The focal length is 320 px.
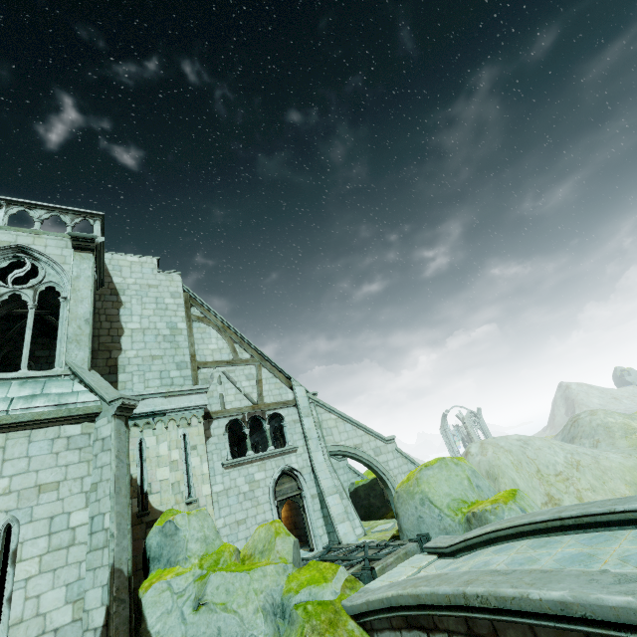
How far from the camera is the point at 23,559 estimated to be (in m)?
6.41

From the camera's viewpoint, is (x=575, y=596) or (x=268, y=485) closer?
(x=575, y=596)

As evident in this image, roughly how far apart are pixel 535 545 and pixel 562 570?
2.71 m

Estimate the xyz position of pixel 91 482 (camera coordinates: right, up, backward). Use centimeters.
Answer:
(-536, -386, -750)

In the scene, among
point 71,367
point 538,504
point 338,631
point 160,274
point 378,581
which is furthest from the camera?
point 538,504

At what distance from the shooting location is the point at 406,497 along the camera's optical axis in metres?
10.9

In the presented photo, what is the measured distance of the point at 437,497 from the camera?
33.7 ft

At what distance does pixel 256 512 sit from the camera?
1263 centimetres

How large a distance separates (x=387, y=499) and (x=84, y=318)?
17.3 m

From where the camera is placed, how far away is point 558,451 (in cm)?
3709

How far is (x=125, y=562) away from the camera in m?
7.03

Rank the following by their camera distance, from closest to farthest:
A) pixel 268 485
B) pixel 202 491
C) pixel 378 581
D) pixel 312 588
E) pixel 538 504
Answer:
1. pixel 312 588
2. pixel 378 581
3. pixel 202 491
4. pixel 268 485
5. pixel 538 504

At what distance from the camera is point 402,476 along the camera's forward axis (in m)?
16.7

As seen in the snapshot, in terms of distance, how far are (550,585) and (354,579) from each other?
16.2ft

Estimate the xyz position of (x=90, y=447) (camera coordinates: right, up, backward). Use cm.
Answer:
(-561, -317, -783)

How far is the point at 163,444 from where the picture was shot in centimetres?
1145

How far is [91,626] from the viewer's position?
6297mm

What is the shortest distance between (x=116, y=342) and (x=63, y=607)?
28.1 feet

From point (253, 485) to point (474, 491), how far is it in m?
8.30

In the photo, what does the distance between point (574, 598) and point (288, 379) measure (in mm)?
13724

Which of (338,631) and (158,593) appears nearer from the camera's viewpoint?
(338,631)

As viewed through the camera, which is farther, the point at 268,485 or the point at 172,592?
the point at 268,485

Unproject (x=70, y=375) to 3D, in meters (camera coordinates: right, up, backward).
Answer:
(-6.93, -1.60, -8.89)
